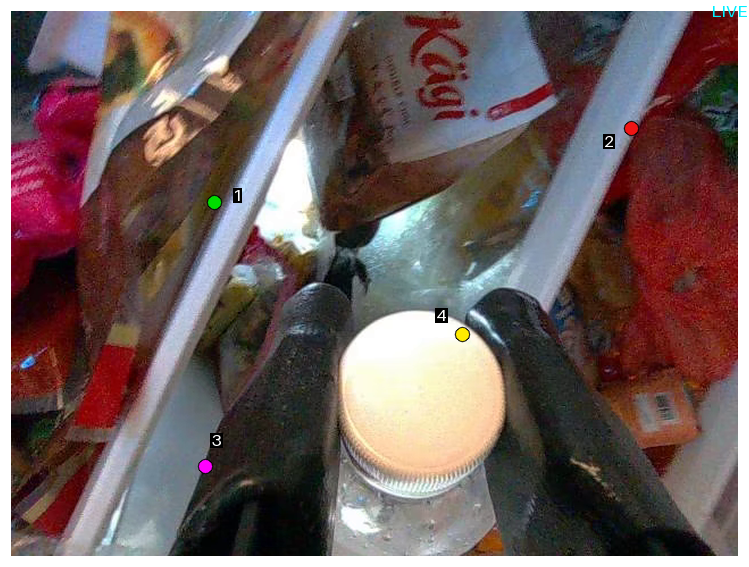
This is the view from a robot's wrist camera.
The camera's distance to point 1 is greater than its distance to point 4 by 4 inches.
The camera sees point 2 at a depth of 10 inches.
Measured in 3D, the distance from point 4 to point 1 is 5 inches.
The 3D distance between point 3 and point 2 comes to 10 inches.
